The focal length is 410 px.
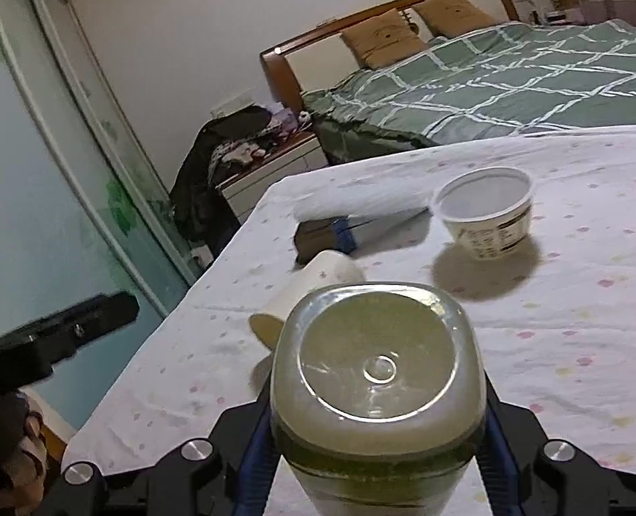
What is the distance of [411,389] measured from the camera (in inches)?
3.36

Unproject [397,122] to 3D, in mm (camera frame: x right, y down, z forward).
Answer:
(282, -503, 1442)

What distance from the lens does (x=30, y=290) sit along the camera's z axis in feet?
1.961

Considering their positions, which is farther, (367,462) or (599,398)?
(599,398)

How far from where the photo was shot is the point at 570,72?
120.4cm

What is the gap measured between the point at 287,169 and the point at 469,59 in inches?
46.76

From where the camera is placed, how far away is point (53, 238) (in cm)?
75.6

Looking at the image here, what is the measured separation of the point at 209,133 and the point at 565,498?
2.227m

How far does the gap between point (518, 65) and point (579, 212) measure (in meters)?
1.594

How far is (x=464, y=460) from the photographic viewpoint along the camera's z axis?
8.1cm

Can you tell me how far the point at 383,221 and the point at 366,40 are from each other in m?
2.224

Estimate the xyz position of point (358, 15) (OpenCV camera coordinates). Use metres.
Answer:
(0.206, -1.535, 2.269)

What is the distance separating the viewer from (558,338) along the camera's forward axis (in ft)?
0.755

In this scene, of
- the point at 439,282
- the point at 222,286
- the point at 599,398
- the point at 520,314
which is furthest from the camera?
the point at 222,286

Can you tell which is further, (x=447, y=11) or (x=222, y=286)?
(x=447, y=11)

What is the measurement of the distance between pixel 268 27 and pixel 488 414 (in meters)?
2.597

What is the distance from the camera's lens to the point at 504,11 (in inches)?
96.51

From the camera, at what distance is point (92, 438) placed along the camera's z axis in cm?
37.7

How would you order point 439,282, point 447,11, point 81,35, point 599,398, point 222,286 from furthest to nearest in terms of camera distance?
point 447,11 → point 81,35 → point 222,286 → point 439,282 → point 599,398

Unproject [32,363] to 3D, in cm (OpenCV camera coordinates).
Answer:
(-12.9, 4.4, 14.6)

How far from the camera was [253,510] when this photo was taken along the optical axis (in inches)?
2.79

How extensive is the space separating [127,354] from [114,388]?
16.38 inches

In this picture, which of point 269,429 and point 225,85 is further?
point 225,85
